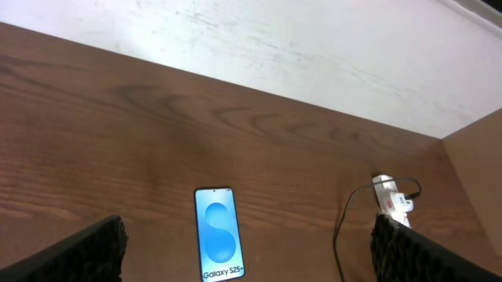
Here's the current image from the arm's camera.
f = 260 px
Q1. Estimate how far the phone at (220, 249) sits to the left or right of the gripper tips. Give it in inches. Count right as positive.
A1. -2.2

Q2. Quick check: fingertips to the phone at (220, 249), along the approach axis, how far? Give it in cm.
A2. 23.8

